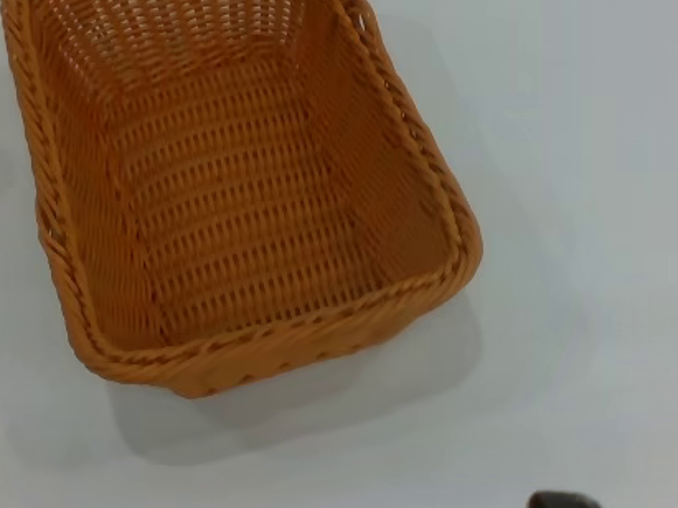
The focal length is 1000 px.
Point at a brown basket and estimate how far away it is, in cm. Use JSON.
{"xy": [253, 206], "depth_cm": 57.9}
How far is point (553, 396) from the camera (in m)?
0.515
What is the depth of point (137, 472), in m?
0.502
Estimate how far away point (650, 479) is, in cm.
48.9
